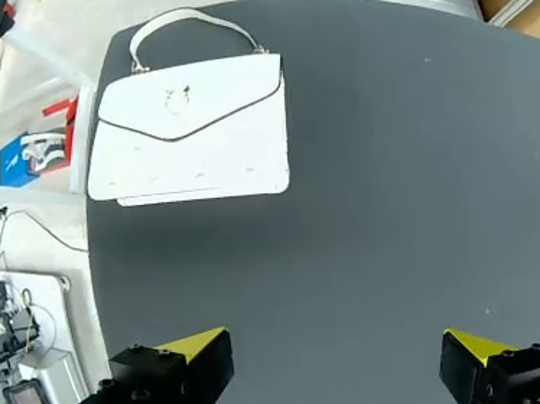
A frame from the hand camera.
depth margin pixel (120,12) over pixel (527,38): 84 cm
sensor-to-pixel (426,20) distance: 31 cm
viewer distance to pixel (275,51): 32 cm
